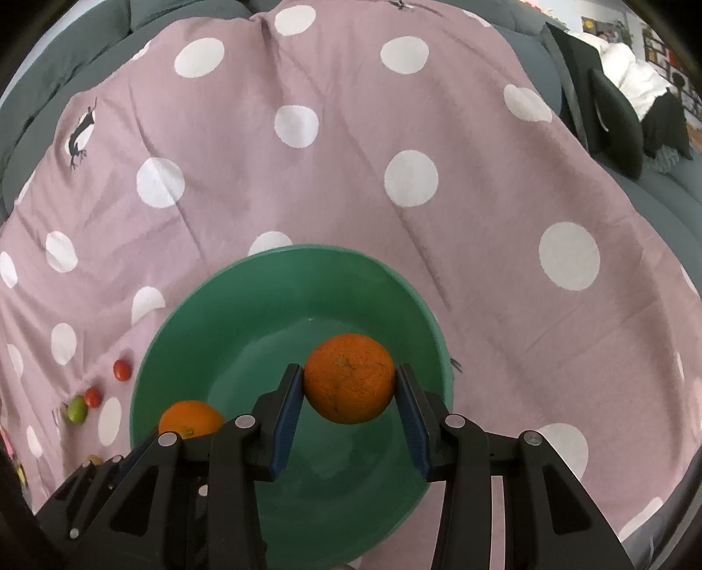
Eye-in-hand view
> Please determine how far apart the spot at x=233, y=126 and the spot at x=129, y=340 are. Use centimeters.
approximately 30.7 centimeters
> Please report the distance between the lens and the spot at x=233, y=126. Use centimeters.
approximately 26.5 centimeters
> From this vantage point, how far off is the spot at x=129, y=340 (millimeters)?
approximately 265 millimeters
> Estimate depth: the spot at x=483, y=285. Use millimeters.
approximately 238 millimeters
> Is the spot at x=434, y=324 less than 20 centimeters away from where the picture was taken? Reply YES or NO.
YES
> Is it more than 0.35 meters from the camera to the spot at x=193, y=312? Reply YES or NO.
NO
